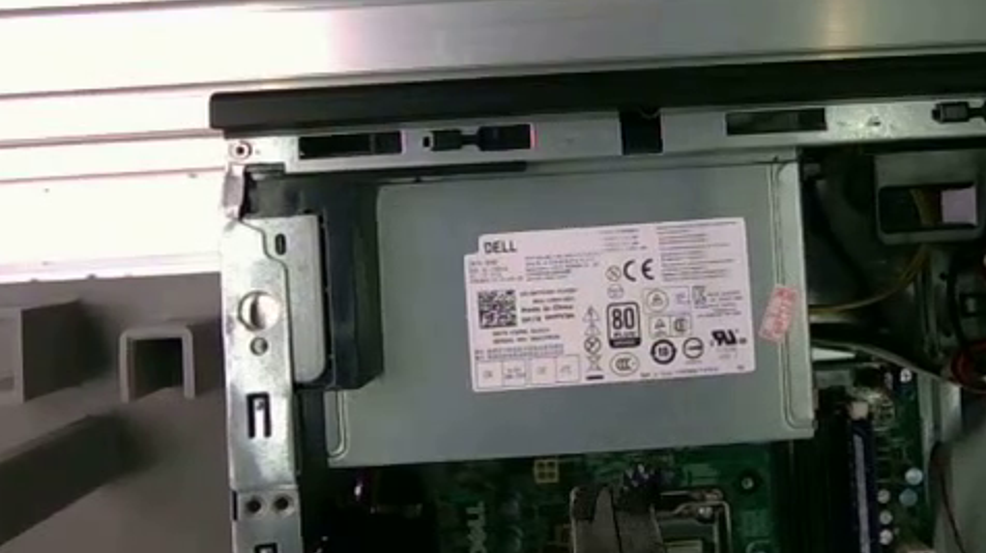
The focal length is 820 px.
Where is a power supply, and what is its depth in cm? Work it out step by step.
Position in the image: (585, 315)
Edge pixels: (382, 320), (771, 297)
Span in the image = √((771 − 382)² + (320 − 297)²) = 390 px
Physical span ≈ 10.6 cm
Distance = focal length × physical span / span in the image = 820 × 10.6 / 390 = 22.3 cm
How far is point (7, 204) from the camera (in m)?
0.377
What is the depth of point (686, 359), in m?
0.223
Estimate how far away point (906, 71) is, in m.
0.217
